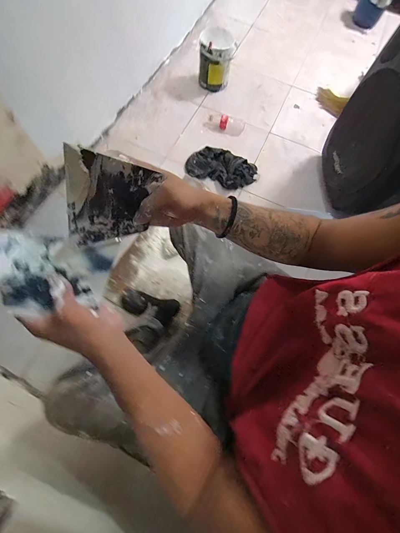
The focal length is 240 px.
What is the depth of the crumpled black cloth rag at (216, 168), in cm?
113.9
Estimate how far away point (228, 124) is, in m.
1.227
